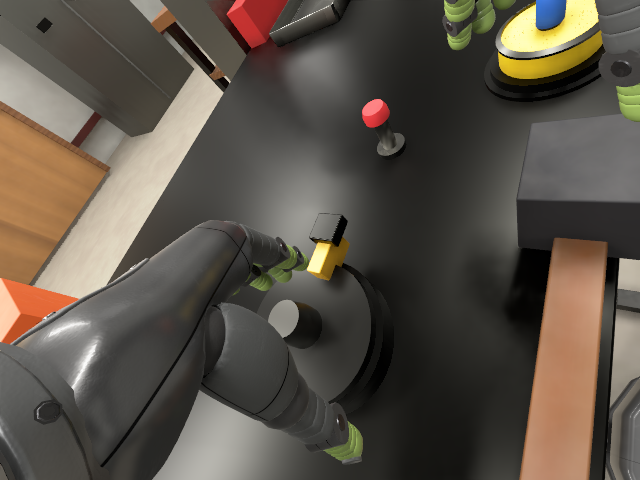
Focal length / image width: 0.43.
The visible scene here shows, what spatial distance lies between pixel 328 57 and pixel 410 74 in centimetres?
27.7

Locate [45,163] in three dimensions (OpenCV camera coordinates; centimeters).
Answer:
(-367.0, -102.3, 390.1)

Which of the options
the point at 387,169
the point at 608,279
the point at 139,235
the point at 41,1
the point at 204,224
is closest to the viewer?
the point at 204,224

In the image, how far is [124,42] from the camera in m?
3.93

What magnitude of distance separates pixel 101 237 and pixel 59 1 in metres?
2.79

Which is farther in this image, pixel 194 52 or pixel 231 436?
pixel 194 52

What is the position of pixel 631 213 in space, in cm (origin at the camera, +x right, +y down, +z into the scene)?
(21.5, -1.8, 20.2)

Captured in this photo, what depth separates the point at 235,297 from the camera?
1.615 feet

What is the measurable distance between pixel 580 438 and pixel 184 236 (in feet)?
0.92

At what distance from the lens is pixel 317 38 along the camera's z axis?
78.7 centimetres

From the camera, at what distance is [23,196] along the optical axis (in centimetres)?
377.6

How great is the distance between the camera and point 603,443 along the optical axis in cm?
21.5

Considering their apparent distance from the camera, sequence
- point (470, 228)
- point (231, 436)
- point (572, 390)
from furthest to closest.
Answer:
point (231, 436)
point (470, 228)
point (572, 390)

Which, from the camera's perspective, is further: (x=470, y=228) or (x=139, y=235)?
(x=139, y=235)

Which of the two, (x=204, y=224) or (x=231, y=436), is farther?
(x=231, y=436)

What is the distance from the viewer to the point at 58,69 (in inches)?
143.97

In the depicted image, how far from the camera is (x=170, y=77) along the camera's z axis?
4.43 metres

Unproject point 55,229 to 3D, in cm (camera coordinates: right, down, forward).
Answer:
(-367.7, -14.6, 405.6)

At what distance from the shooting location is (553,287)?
9.58 inches

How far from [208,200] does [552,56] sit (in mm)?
653

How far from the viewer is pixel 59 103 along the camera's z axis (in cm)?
441.7

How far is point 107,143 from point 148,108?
1.33m

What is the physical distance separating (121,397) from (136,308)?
0.02 meters
